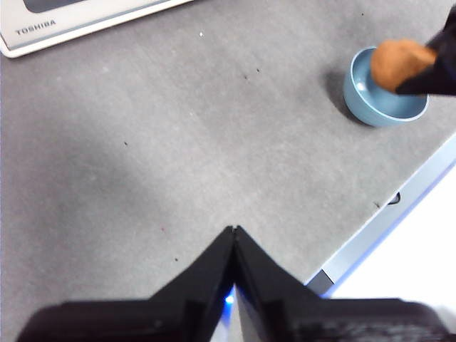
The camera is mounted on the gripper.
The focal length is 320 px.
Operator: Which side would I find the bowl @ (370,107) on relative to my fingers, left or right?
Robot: right
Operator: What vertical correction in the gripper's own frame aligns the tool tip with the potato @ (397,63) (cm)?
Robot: 5.8 up
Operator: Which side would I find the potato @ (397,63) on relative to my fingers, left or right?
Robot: right
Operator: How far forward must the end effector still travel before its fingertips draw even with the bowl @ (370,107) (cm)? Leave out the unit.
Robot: 32.7
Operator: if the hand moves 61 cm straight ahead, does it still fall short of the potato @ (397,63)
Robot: no
